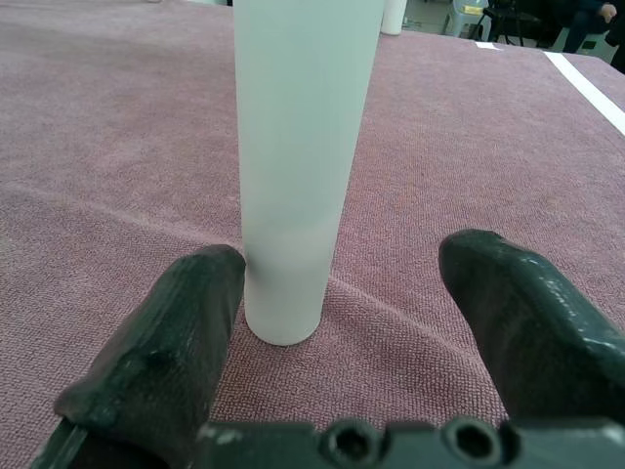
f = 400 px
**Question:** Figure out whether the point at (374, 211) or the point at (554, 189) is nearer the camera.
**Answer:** The point at (374, 211) is nearer the lens.

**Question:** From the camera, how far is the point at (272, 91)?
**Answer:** Around 8.4cm.

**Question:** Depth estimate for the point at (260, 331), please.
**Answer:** Maybe 13.5cm.

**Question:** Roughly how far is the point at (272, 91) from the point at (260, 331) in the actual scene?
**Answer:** roughly 8.3cm

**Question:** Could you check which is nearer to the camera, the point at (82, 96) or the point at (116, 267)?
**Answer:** The point at (116, 267), I think.

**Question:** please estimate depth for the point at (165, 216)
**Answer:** 19.5cm or so.

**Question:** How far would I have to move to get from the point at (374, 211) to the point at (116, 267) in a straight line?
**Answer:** Roughly 12.7cm.

